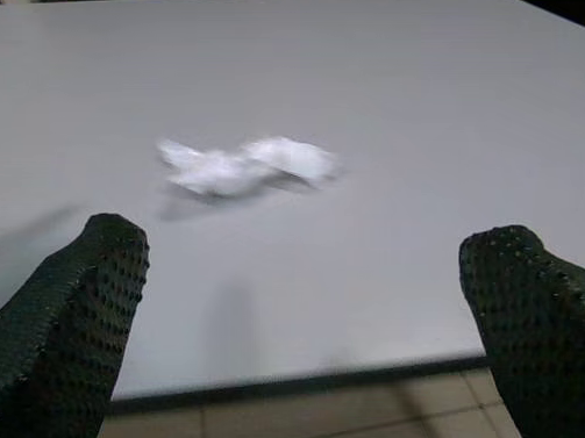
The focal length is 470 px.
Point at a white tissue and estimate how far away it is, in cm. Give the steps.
Location: (223, 173)
Edges: (174, 169), (338, 164)
Size in pixels = sqrt((338 - 174)**2 + (169 - 164)**2) = 164 px
Actual size ~ 10.5 cm
Depth = focal length * actual size / size in pixels = 470 * 10.5 / 164 = 30.1 cm
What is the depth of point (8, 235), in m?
0.254
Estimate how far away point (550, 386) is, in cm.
7.2
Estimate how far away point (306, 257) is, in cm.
23.5
